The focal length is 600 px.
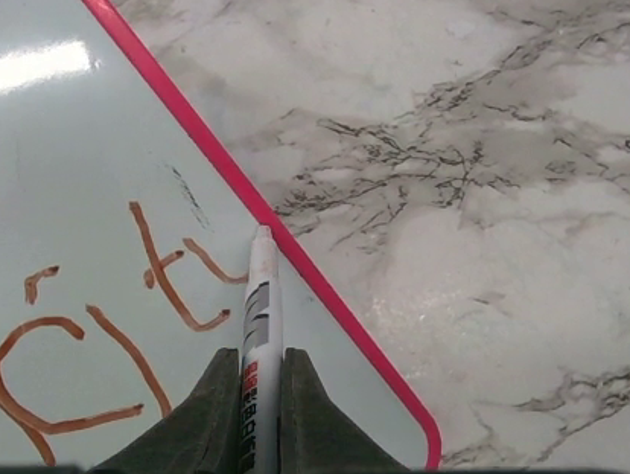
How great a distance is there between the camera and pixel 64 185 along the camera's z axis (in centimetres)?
16.6

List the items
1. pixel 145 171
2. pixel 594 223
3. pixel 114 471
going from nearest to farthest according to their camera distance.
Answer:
pixel 114 471, pixel 145 171, pixel 594 223

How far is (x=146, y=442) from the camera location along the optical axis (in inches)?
3.40

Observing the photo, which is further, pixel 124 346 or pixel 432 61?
pixel 432 61

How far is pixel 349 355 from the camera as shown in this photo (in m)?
0.21

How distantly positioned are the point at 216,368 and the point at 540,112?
9.15 inches

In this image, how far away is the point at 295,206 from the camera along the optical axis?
0.29 meters

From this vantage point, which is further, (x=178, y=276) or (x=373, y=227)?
(x=373, y=227)

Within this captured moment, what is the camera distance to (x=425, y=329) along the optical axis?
0.27m

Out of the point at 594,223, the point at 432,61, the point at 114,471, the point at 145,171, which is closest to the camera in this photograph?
the point at 114,471

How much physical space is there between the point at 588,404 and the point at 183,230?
0.642ft

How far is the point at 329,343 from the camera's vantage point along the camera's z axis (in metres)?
0.21

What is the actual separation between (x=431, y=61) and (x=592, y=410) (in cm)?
18.0

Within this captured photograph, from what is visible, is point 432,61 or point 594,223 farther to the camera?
point 432,61

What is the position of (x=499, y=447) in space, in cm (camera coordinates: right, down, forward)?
(8.1, 9.2, 25.7)

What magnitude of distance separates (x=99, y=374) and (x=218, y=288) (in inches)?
1.75

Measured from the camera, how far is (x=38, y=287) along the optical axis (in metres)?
0.17

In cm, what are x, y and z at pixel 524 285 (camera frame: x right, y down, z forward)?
(9.6, 2.3, 27.6)

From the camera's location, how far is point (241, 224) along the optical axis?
18.5cm

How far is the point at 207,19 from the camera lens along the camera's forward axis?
1.022 ft

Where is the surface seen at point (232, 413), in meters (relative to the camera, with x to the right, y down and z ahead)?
(-0.014, 0.030, 0.100)

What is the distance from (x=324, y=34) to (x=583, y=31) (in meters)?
0.13

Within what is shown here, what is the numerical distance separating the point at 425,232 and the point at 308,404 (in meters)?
0.19
